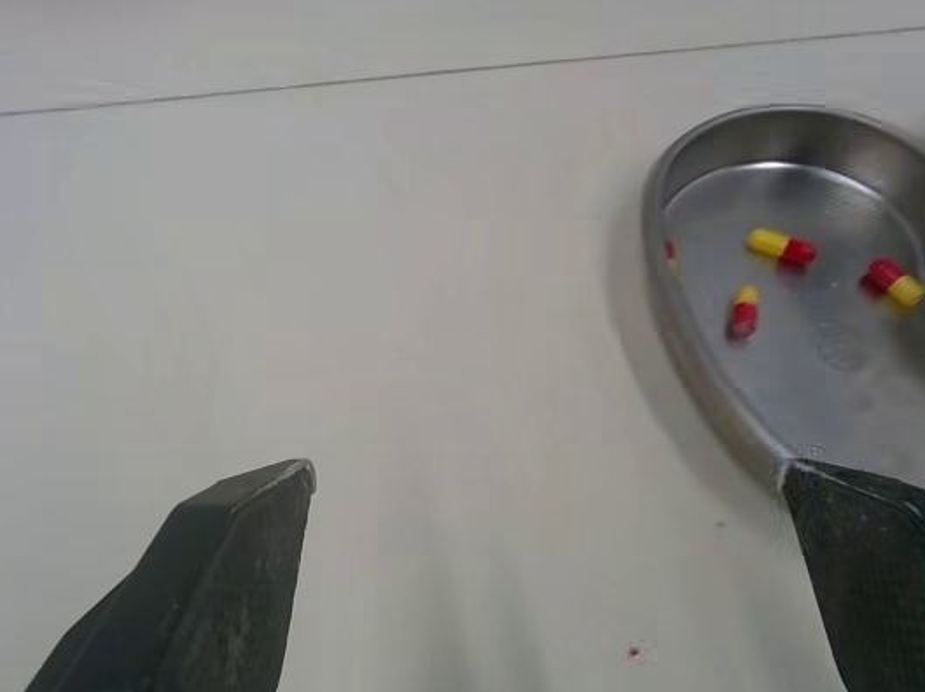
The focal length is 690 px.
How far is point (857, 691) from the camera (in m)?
0.082
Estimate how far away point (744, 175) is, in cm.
26.4
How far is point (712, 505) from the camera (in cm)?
19.0
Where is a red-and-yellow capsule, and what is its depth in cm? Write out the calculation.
Pixel: (791, 250)
Opposite edges: (749, 236), (814, 259)
Size in the image = sqrt((814 - 749)**2 + (259 - 236)**2) = 69 px
True size ~ 2.3 cm
Depth = focal length * true size / size in the image = 690 * 2.3 / 69 = 23.0 cm
